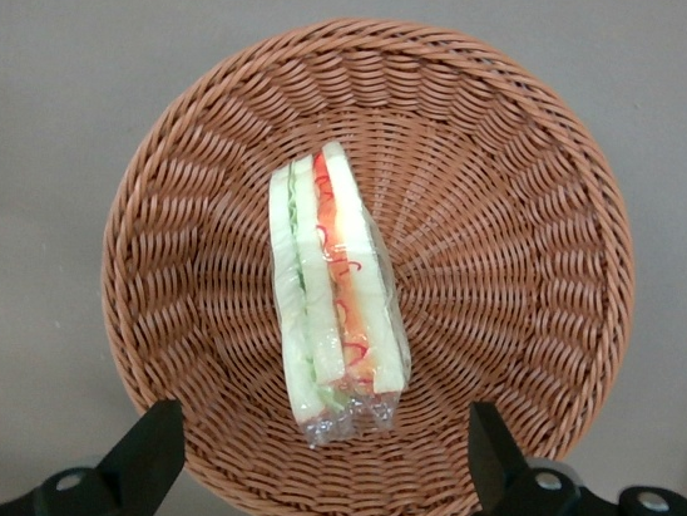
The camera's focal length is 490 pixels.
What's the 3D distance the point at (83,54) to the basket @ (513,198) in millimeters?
Looks like 284 millimetres.
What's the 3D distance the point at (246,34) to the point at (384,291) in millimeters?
Looks like 192 millimetres.
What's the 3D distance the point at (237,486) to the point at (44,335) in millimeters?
Looks like 169 millimetres.
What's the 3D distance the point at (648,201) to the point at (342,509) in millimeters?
Looks like 275 millimetres.
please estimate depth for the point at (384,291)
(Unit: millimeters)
Somewhere near 219 millimetres.
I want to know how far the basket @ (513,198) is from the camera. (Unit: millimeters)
298 millimetres.
